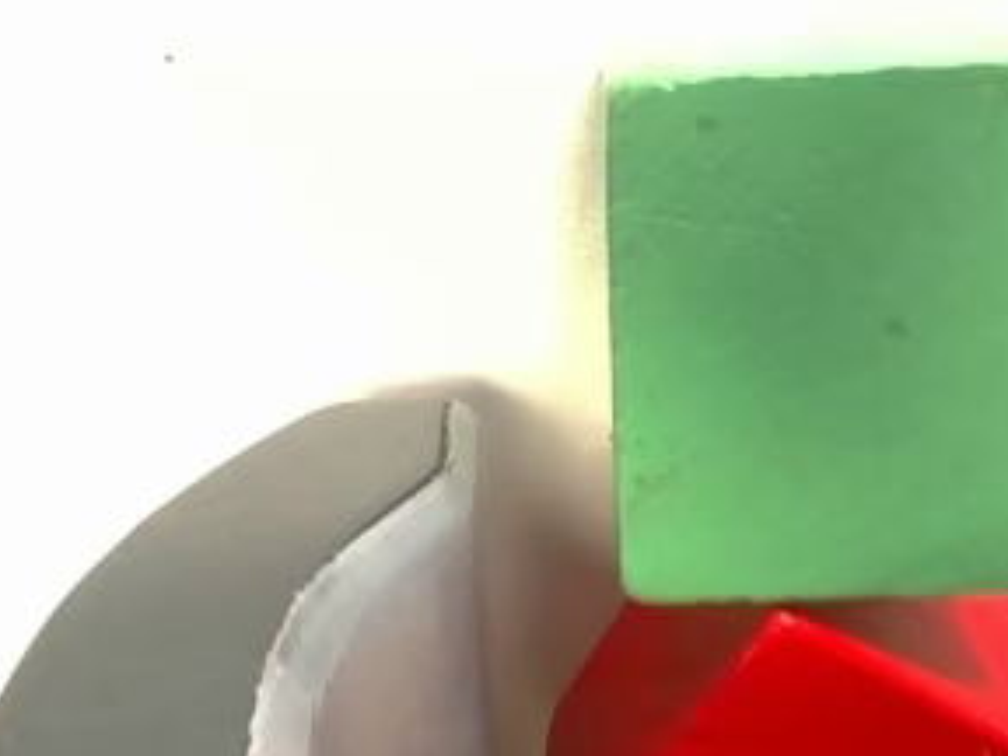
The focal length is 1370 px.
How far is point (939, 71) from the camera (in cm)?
9.1
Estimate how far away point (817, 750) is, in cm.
11.1
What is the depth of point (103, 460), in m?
0.153
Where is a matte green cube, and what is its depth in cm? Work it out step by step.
Location: (897, 278)
Opposite edges: (899, 69), (919, 594)
Apparent size = sqrt((919 - 899)^2 + (594 - 69)^2) = 525 px
Real size ≈ 3.8 cm
Depth = focal length * real size / apparent size = 1370 * 3.8 / 525 = 9.9 cm
